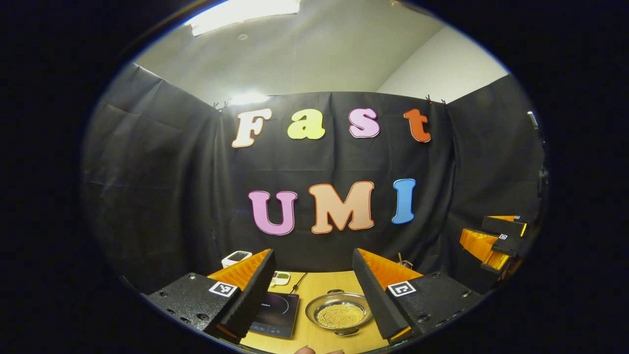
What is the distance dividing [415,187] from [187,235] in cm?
144.6

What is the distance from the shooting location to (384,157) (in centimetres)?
80.8

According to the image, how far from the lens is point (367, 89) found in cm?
177.5

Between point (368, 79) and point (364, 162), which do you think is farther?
point (368, 79)

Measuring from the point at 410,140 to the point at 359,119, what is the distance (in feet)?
1.112

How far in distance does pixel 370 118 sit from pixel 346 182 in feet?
1.528

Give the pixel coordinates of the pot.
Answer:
[338, 313]

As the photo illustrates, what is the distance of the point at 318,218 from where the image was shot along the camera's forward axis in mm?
847

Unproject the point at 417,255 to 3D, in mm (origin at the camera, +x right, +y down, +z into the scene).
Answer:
(703, 590, 789)

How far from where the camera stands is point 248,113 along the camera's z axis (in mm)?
927

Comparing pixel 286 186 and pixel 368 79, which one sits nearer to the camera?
pixel 286 186

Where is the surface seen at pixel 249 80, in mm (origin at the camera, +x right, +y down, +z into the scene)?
(-866, -1485, 1536)

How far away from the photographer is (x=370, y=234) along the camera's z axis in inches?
32.36

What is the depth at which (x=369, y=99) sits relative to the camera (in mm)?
850

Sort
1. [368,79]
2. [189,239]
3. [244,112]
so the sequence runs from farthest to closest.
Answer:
[368,79], [244,112], [189,239]

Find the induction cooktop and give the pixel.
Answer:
(275, 314)

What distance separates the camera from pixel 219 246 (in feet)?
2.818

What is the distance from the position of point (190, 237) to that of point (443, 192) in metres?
1.642

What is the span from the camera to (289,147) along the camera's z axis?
885mm
